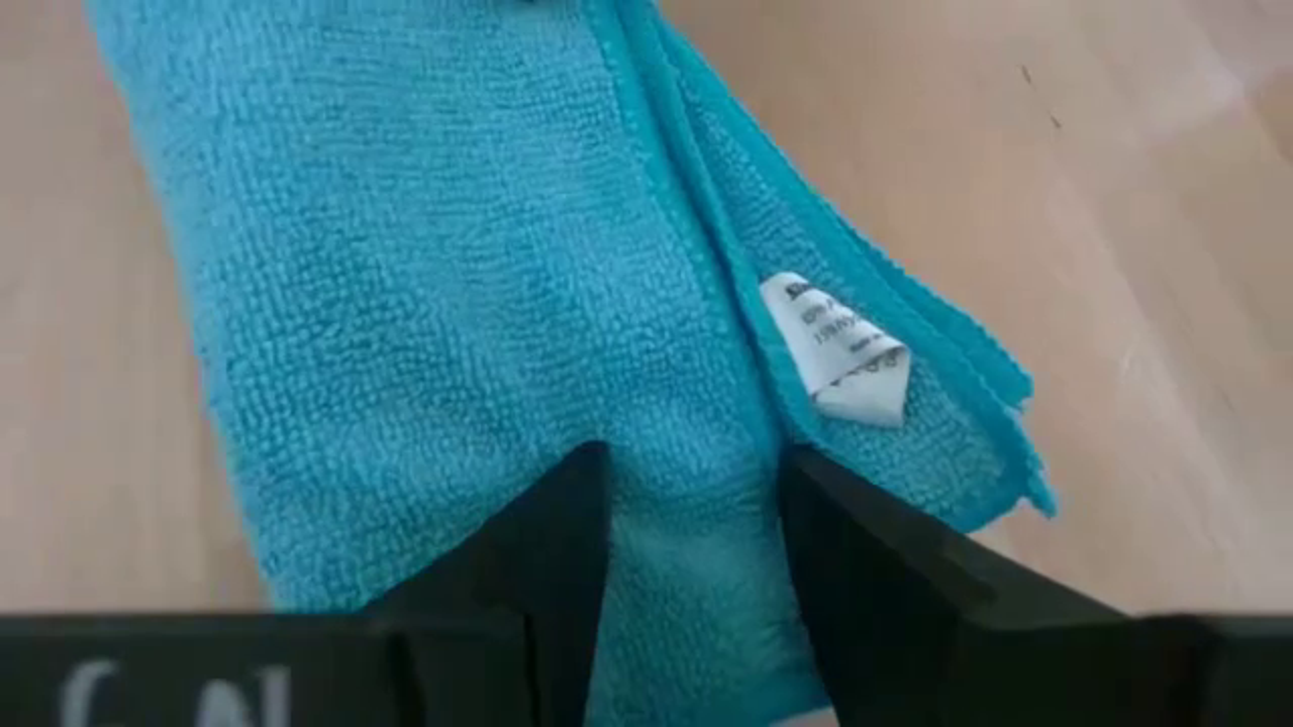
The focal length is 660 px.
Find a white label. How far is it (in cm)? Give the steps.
Pixel: (839, 354)
Edge pixels: (772, 317), (904, 406)
Size in the image = sqrt((904 - 772)^2 + (406 - 317)^2) = 159 px
Real size: about 2.7 cm
Depth = focal length * real size / size in the image = 660 * 2.7 / 159 = 11.2 cm
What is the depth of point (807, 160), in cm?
14.6
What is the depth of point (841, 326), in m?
0.112
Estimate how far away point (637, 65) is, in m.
0.131
